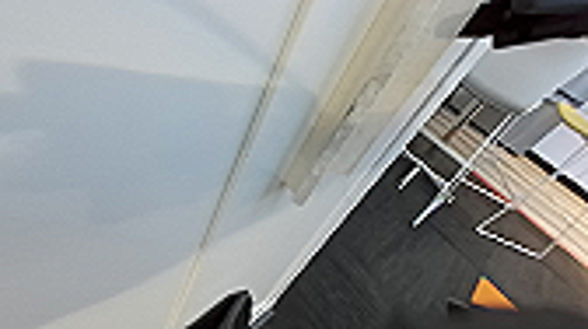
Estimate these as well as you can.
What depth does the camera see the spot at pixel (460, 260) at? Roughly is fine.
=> Estimated at 177 centimeters.
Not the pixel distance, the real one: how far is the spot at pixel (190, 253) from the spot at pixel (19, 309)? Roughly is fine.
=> Looks like 13 centimeters.
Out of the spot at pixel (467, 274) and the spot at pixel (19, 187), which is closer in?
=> I'd say the spot at pixel (19, 187).
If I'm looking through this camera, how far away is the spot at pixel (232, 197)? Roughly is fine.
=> The camera is 27 centimeters from the spot at pixel (232, 197).
